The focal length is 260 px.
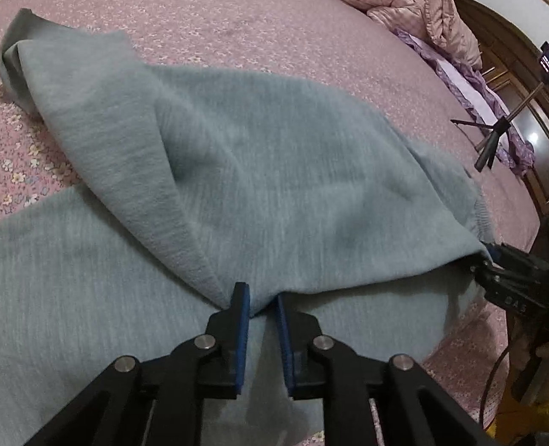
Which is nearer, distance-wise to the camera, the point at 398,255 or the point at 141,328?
the point at 141,328

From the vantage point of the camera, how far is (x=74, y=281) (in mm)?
89

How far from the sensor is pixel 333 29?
39.5cm

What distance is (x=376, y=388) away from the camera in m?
0.06

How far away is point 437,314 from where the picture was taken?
0.554 ft

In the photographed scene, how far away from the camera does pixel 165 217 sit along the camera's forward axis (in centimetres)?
10.9

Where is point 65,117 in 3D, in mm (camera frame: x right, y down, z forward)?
(-115, -59, 100)

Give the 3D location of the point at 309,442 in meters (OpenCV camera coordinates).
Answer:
(0.020, 0.116, 0.101)

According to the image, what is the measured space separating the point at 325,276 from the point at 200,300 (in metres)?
0.07

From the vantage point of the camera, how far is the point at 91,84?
0.11 m

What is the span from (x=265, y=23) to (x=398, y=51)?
0.51 m

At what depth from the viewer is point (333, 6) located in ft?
1.87

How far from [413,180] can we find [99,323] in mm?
236

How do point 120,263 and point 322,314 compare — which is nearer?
point 120,263

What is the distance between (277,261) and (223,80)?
0.422 ft

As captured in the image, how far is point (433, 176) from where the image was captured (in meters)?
0.22

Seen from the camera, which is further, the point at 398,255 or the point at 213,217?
the point at 398,255

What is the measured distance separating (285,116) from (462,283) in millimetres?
219

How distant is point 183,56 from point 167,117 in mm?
114

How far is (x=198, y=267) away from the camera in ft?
0.36

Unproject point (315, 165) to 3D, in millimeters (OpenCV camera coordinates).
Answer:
(26, -37, 163)
